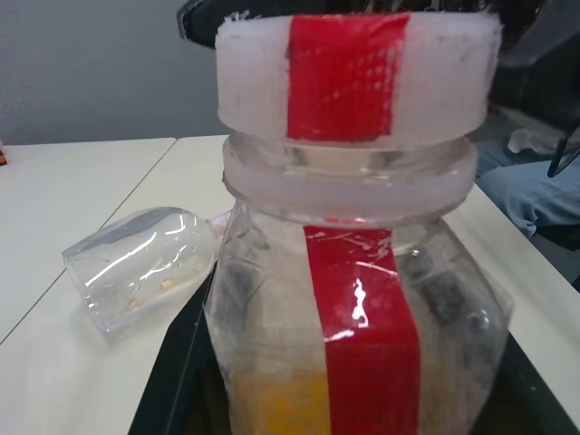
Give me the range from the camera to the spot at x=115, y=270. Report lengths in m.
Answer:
0.227 metres.
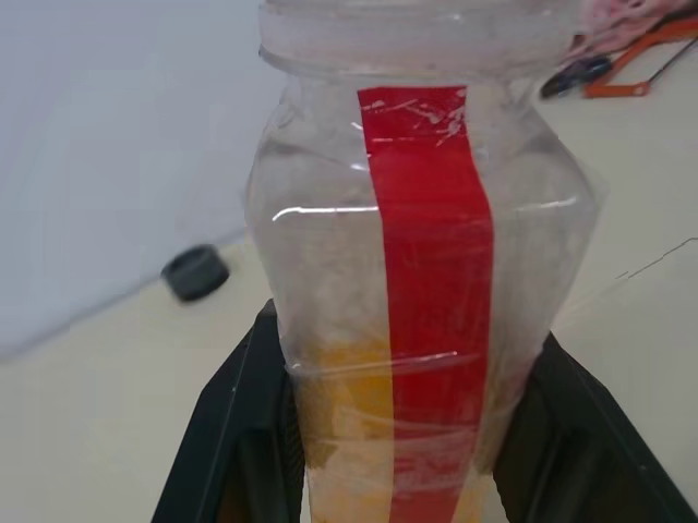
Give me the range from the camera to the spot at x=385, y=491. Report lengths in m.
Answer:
0.071 metres.
